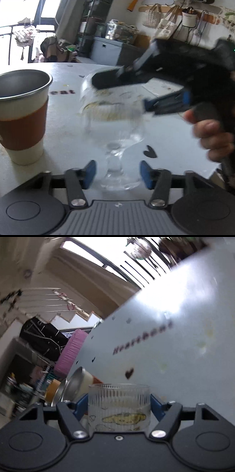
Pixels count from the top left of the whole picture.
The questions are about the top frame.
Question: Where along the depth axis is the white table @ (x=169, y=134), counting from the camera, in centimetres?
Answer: 29

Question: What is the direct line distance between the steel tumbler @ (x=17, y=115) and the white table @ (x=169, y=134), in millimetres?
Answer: 290

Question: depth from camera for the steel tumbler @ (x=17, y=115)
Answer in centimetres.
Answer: 9

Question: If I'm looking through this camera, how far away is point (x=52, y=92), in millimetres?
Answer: 305

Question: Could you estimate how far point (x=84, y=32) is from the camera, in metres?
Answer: 1.61

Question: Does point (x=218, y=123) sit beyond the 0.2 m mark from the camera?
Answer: No

